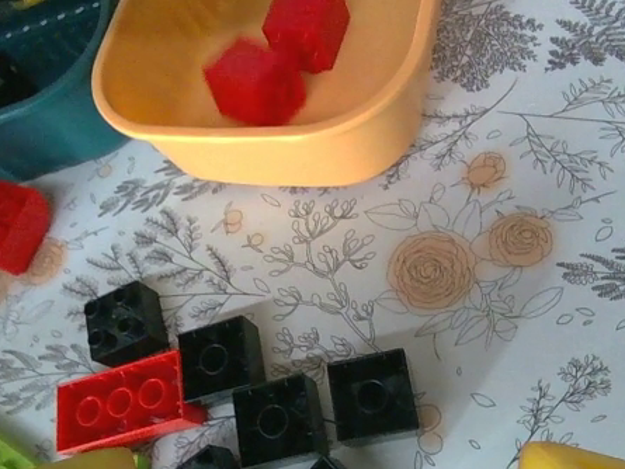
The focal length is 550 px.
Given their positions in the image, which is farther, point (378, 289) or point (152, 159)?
point (152, 159)

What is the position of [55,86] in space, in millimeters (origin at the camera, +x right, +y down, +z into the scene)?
(-127, -73, 276)

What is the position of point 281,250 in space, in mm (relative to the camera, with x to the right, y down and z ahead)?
(-15, 8, 275)

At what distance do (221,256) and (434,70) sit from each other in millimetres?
149

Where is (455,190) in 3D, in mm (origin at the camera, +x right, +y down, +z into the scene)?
(68, -21, 261)

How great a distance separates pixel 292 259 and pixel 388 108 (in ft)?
0.291

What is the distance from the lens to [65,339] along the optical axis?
0.953 ft

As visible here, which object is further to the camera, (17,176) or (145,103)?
(17,176)

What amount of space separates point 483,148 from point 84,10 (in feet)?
0.997

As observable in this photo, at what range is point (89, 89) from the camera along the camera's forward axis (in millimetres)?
289

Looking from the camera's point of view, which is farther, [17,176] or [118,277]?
[17,176]

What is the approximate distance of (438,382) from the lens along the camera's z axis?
0.224 m

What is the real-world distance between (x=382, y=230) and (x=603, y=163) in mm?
103

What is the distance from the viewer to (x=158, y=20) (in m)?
0.309

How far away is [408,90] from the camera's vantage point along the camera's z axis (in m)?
0.226

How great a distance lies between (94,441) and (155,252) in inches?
4.05

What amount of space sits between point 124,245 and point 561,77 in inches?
9.61

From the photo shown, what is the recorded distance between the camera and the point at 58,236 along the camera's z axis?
0.324m

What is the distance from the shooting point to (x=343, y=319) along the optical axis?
24.9cm

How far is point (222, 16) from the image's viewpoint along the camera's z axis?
354 mm

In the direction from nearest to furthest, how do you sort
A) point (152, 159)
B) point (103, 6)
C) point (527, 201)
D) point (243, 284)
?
point (527, 201), point (243, 284), point (103, 6), point (152, 159)

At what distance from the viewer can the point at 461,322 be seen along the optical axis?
0.763ft

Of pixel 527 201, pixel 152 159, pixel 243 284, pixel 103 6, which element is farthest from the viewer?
pixel 152 159
